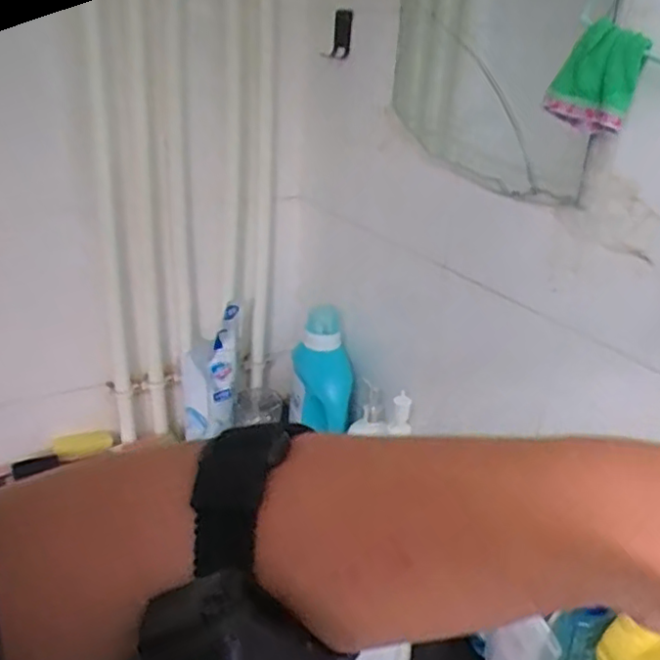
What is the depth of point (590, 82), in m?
0.543
